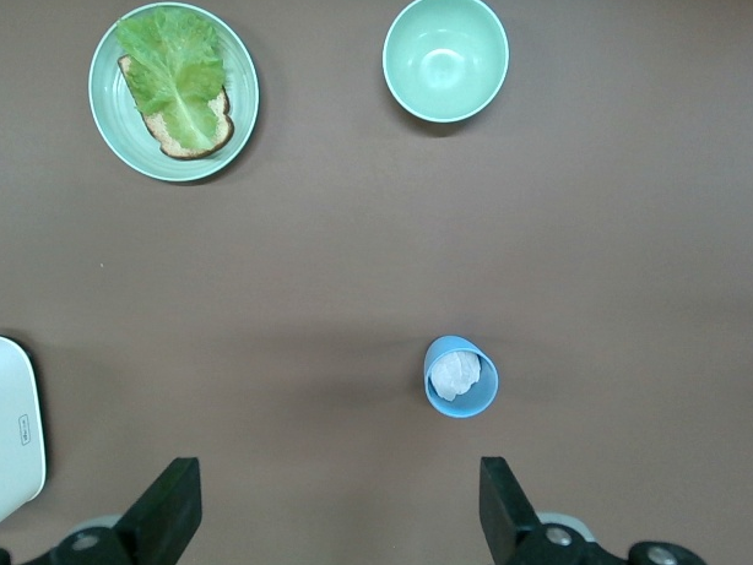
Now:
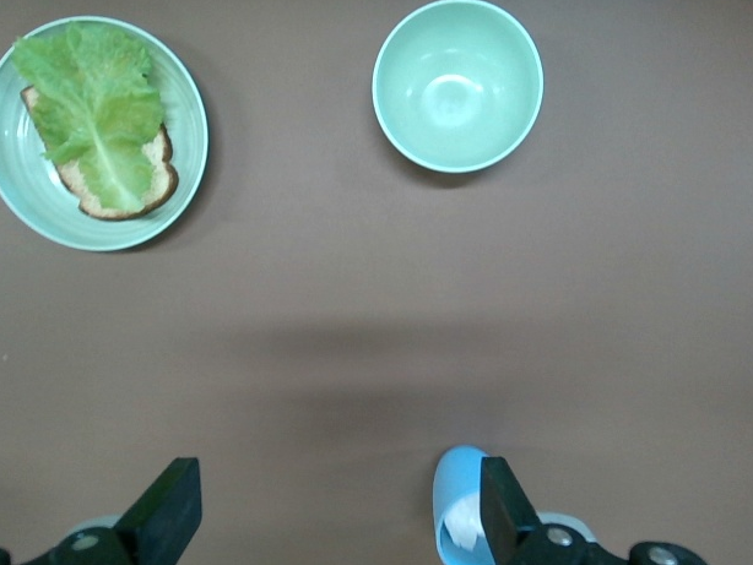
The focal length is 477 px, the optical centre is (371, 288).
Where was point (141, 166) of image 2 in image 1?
[209, 116]
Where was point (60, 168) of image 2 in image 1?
[146, 118]
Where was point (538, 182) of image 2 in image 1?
[508, 132]
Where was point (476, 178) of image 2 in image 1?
[460, 128]
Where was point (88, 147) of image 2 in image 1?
[170, 102]
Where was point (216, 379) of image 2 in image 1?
[261, 282]
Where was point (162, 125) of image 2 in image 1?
[223, 86]
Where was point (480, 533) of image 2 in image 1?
[458, 393]
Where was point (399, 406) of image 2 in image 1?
[399, 304]
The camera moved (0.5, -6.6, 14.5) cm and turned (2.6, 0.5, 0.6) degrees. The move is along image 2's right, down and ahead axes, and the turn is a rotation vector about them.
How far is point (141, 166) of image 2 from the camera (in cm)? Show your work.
In image 1: (209, 116)
Lens distortion: small
With the camera's turn undone = (209, 116) rotated by (-2.6, -0.5, -0.6) degrees = (205, 141)
Shift in x = 205 - 141 = 64 px
Pixels from centre = 205 - 371 = -166 px
Depth = (focal length * move right - pixels from centre * move ahead) / shift = (477 * 0.5 - (-166) * 14.5) / 64 = (238.5 - (-2407)) / 64 = 2645.5 / 64 = 41.3 cm
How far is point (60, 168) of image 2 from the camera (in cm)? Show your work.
In image 1: (146, 118)
Lens distortion: small
With the camera's turn undone = (146, 118) rotated by (-2.6, -0.5, -0.6) degrees = (143, 144)
Shift in x = 143 - 60 = 83 px
Pixels from centre = 143 - 371 = -228 px
Depth = (focal length * move right - pixels from centre * move ahead) / shift = (477 * 0.5 - (-228) * 14.5) / 83 = (238.5 - (-3306)) / 83 = 3544.5 / 83 = 42.7 cm
